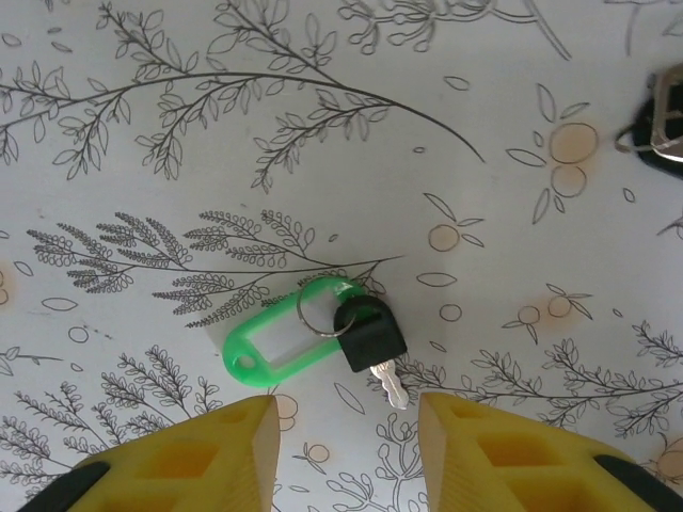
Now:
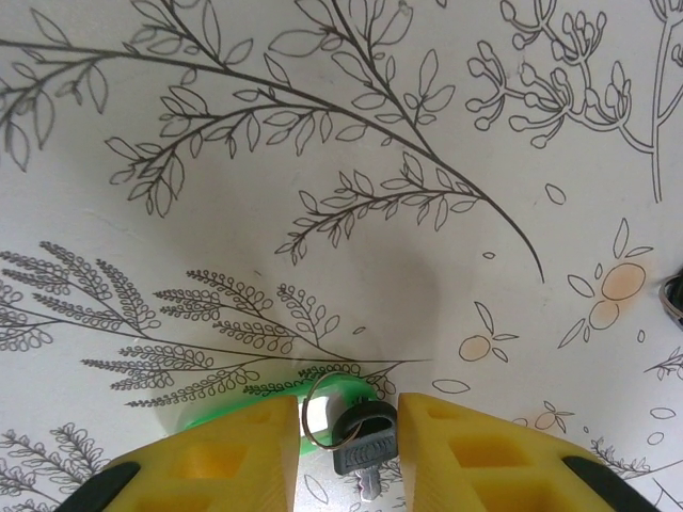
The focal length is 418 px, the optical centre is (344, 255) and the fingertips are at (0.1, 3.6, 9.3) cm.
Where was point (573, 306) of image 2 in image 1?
[528, 179]
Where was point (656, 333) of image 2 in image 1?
[646, 188]
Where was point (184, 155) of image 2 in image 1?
[178, 135]
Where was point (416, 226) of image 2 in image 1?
[347, 141]
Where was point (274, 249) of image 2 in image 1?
[250, 184]
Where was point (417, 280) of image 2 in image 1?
[365, 184]
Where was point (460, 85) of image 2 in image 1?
[339, 29]
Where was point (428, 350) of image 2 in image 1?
[399, 246]
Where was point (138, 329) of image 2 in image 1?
[179, 264]
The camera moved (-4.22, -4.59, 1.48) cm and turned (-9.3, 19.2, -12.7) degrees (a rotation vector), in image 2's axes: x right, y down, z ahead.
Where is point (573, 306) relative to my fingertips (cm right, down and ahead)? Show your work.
Match in image 1: (528, 179)
Lens distortion: small
Without the rotation = (528, 179) rotated by (9.3, -19.2, 12.7) degrees = (400, 142)
Shift in x = 400 - 573 = -173 px
Pixels from centre = 400 - 344 = 56 px
Depth = (focal length * move right - pixels from centre * move ahead) / shift = (418 * (-4.22) - 56 * 1.48) / (-173) = (-1763.96 - 82.88) / (-173) = -1846.84 / (-173) = 10.7 cm
Right of the camera = (x - centre x) * depth / focal length = (573 - 344) * 10.7 / 418 = 5.9 cm
Down from the camera = (y - centre y) * depth / focal length = (306 - 255) * 10.7 / 418 = 1.3 cm
Offset = (right, down, depth) - fingertips = (5.9, 1.3, 10.7) - (0.1, 3.6, 9.3) = (5.8, -2.3, 1.4) cm
If I closed now, would that point be between the fingertips? no
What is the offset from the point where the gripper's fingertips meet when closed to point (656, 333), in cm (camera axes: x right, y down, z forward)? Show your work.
Match in image 1: (646, 188)
Lens distortion: small
Without the rotation = (646, 188) rotated by (9.3, -19.2, 12.7) degrees = (487, 178)
Shift in x = 487 - 656 = -169 px
Pixels from centre = 487 - 344 = 143 px
Depth = (focal length * move right - pixels from centre * move ahead) / shift = (418 * (-4.22) - 143 * 1.48) / (-169) = (-1763.96 - 211.64) / (-169) = -1975.6 / (-169) = 11.7 cm
Right of the camera ≈ 8.9 cm
Down from the camera ≈ 2.2 cm
Offset = (right, down, depth) - fingertips = (8.9, 2.2, 11.7) - (0.1, 3.6, 9.3) = (8.8, -1.4, 2.4) cm
If I closed now, would that point be between the fingertips? no
